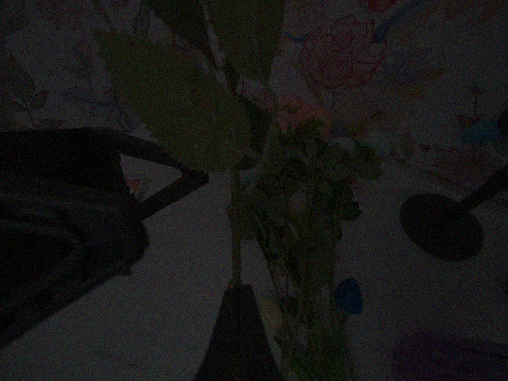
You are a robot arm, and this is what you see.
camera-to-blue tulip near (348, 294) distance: 0.311m.
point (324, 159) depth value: 0.395m.
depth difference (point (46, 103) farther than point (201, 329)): 0.114m.
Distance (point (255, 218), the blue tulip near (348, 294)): 0.160m.
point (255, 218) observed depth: 0.348m.
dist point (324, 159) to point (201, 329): 0.329m.
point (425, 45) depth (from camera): 0.352m.
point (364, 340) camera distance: 0.311m.
